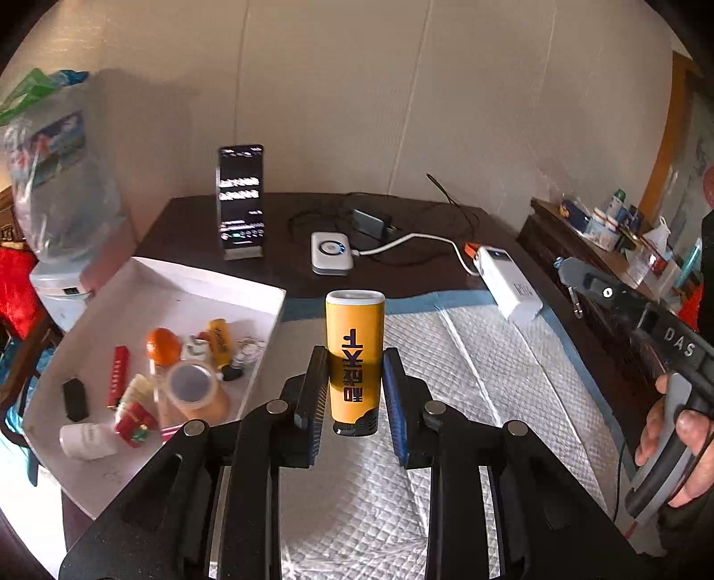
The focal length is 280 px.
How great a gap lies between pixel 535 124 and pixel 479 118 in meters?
0.217

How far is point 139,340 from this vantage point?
25.7 cm

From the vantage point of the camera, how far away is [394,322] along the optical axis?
0.353m

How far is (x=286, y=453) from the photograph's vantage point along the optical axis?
0.066m

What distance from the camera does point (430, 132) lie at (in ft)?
1.937

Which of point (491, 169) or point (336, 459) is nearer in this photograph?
point (336, 459)

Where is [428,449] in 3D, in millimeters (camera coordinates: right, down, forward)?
(21, 44, 66)

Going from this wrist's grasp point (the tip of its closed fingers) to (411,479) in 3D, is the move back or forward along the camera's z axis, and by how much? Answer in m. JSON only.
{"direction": "forward", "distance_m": 0.077}

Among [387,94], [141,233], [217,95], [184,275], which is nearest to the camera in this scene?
[184,275]

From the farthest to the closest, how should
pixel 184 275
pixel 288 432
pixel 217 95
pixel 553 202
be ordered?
pixel 553 202
pixel 217 95
pixel 184 275
pixel 288 432

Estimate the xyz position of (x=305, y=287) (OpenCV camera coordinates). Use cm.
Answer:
(-6.5, -0.5, 37.3)

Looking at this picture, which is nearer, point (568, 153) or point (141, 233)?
point (141, 233)

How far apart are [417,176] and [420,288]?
1.329ft

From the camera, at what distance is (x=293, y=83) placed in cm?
46.1

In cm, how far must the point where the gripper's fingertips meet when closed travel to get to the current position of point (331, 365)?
2.2

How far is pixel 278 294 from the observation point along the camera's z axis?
1.011 ft

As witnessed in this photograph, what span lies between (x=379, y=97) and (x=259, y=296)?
1.716 feet

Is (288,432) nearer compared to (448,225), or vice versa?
(288,432)

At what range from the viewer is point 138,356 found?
242 millimetres

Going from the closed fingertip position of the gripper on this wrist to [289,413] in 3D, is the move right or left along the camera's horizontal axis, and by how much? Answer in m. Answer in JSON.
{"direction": "left", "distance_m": 0.019}

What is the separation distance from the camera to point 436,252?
500 millimetres

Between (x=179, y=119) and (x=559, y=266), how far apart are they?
72.1 centimetres

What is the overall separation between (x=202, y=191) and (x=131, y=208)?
0.752 feet

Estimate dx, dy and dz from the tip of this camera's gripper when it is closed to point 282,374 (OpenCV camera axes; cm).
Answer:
(-7.5, 5.3, 14.2)

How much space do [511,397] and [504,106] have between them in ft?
2.372

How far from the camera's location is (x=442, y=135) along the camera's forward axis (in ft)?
1.961

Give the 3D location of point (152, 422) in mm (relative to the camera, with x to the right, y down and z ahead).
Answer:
(-189, 123, 184)
